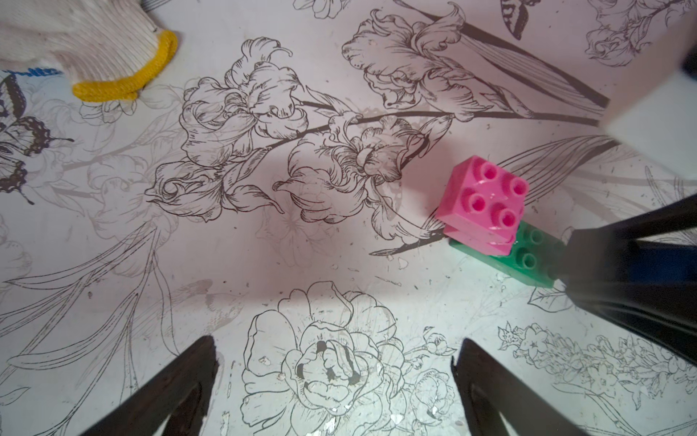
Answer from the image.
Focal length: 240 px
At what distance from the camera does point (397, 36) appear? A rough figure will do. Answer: About 8 inches.
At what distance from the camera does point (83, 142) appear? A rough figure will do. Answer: About 7 inches.
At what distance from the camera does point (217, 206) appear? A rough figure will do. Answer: About 7 inches.
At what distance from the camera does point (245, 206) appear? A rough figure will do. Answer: About 7 inches.
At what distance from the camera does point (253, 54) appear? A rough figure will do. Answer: About 7 inches.
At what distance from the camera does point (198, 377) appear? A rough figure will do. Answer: About 3 inches.
